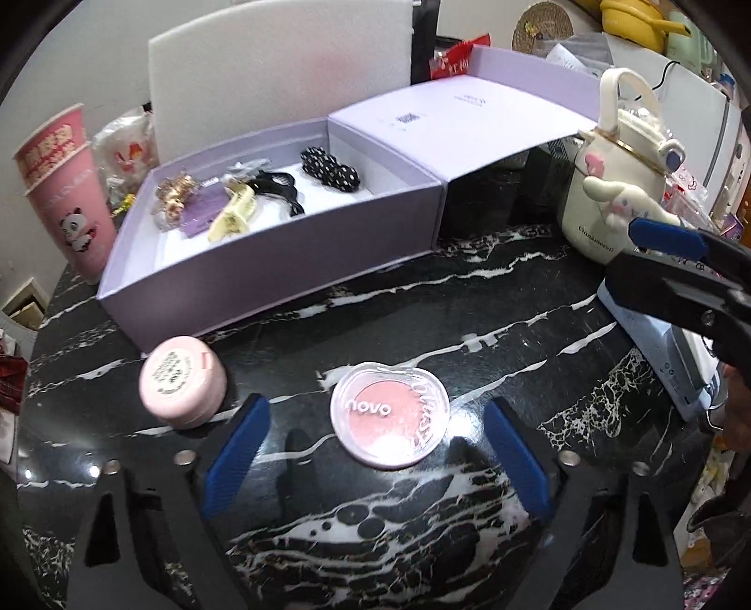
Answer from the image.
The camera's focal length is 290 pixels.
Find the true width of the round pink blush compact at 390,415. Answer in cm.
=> 5cm
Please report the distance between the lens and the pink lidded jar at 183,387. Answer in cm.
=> 11cm
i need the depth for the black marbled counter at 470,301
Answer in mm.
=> 182mm
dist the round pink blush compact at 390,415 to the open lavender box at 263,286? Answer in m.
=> 0.10m
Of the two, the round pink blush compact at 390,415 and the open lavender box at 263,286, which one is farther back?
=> The open lavender box
